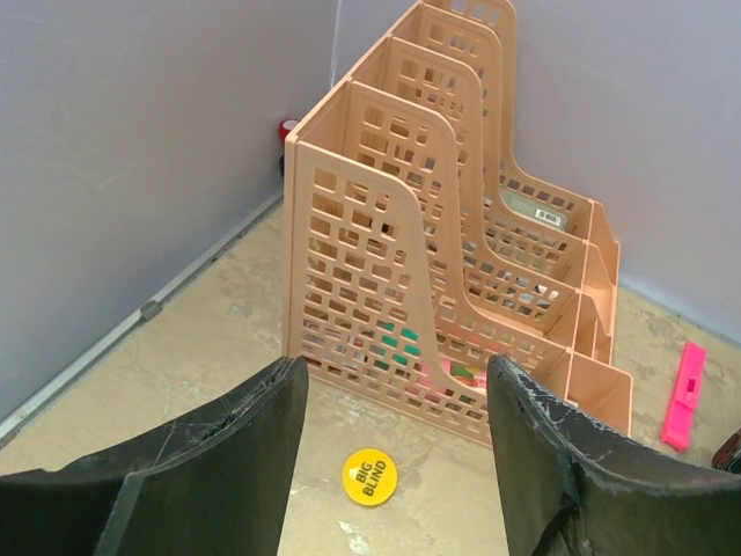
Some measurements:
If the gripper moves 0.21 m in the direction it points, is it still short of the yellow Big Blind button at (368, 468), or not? No.
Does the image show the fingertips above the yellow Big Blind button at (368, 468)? Yes.
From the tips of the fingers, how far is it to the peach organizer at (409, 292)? 211 mm away.
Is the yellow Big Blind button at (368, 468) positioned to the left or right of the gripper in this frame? Pretty sure it's left.
